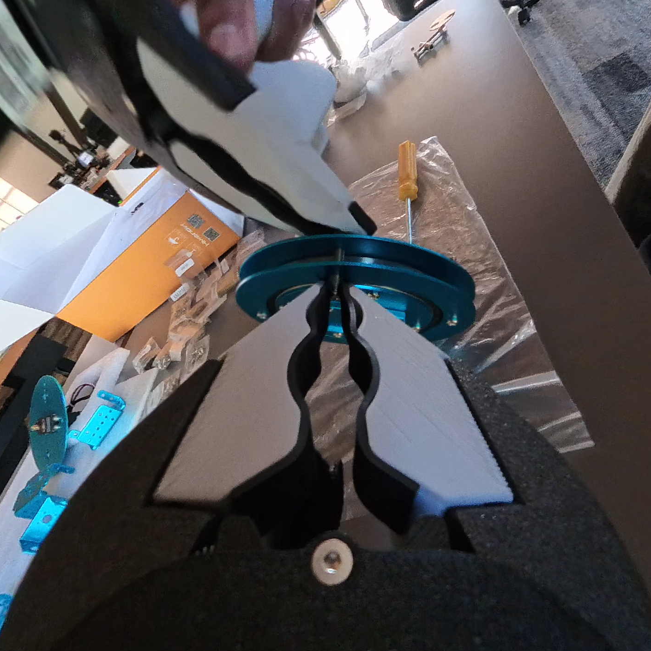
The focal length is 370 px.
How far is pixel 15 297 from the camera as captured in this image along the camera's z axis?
739mm

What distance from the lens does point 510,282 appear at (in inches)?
8.42

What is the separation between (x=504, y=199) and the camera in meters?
0.251

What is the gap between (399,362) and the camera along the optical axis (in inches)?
3.67

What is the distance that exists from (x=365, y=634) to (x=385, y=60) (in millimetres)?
612

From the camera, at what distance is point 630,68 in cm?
121.4

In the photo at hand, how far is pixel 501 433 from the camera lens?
74 mm

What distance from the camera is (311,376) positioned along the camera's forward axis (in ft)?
0.351

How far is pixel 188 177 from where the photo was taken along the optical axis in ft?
0.612

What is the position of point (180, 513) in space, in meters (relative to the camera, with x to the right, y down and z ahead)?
(-0.024, 0.031, 0.062)

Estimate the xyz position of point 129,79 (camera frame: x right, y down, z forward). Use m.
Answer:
(-0.074, -0.095, 0.145)

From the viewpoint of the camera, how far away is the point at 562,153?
0.242 m

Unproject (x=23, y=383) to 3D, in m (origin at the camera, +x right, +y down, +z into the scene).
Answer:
(-0.877, 0.169, 1.124)

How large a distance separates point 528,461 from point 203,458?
0.200 feet

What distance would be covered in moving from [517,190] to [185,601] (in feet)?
0.920

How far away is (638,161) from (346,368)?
39.2 centimetres

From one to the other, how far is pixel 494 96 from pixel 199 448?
382mm
